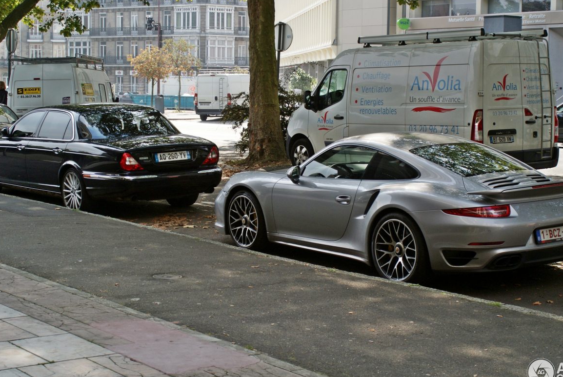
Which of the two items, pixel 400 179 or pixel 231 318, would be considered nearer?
pixel 231 318

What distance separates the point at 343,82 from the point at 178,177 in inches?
198

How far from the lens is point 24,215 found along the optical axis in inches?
410

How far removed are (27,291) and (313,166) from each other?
3.22m

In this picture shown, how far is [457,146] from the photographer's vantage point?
7.78m

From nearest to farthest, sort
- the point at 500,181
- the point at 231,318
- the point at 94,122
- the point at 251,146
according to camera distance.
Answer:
the point at 231,318, the point at 500,181, the point at 94,122, the point at 251,146

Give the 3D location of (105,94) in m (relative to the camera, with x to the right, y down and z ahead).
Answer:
(-5.44, -2.90, 24.75)

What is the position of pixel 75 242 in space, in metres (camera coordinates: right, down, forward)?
(-2.21, 0.58, 8.64)

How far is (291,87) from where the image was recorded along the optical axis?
181 feet

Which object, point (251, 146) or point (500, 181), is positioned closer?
point (500, 181)

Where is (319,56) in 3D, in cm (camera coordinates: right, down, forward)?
(296, -1031, 6264)

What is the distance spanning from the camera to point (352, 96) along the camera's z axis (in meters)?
14.8

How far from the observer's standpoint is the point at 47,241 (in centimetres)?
863

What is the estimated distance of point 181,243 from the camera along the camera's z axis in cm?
866

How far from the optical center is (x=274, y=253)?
8.80m

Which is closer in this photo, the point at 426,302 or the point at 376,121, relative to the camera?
the point at 426,302

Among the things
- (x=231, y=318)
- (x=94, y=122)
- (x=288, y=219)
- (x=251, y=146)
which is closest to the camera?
(x=231, y=318)

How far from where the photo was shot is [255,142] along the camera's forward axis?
702 inches

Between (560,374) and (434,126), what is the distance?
29.0ft

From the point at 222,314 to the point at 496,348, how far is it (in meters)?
1.98

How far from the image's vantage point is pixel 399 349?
500 cm

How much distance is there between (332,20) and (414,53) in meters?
43.2

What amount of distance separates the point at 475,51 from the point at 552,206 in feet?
19.5
